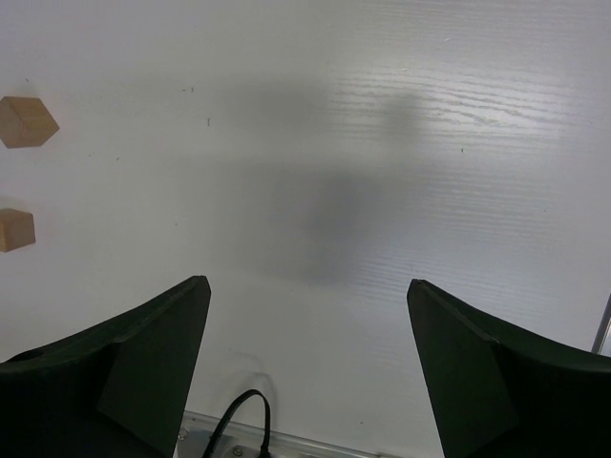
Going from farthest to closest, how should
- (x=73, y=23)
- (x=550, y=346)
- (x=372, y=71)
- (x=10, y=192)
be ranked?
(x=10, y=192) → (x=73, y=23) → (x=372, y=71) → (x=550, y=346)

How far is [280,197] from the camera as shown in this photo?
0.292 m

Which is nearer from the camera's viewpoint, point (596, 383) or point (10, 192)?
point (596, 383)

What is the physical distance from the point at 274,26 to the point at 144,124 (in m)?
0.129

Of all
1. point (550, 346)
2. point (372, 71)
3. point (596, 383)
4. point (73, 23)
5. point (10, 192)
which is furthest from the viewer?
point (10, 192)

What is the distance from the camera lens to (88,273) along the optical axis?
358 millimetres

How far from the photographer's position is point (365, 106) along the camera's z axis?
0.259m

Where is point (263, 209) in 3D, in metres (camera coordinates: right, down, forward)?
(-0.038, -0.019, 0.298)

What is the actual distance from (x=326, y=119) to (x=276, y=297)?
15.0cm

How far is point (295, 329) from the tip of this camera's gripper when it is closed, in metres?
0.187

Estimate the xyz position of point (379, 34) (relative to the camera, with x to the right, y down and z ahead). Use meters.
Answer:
(0.044, -0.130, 0.244)

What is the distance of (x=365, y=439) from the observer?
343mm

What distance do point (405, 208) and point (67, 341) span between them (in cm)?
23.0

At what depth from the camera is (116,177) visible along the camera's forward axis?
32.0 centimetres

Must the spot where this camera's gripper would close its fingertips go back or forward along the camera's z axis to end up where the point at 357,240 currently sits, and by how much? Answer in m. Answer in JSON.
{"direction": "forward", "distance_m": 0.140}

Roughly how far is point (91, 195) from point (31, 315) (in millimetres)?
167

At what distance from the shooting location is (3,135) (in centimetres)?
29.8

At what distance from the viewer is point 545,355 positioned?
0.240 feet

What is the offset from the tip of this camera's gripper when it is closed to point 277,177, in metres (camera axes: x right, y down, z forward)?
(-0.024, -0.064, 0.139)

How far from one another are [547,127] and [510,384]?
22.3 cm

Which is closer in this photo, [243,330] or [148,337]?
[148,337]

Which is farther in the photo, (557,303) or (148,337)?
(557,303)

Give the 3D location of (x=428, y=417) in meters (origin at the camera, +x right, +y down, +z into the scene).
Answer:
(0.100, 0.159, 0.322)

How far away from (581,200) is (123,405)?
0.282 meters

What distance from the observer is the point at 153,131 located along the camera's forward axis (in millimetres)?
299

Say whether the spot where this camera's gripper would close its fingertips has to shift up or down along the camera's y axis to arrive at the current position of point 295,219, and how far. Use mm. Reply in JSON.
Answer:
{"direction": "up", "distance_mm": 32}

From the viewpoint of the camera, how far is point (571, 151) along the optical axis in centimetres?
24.0
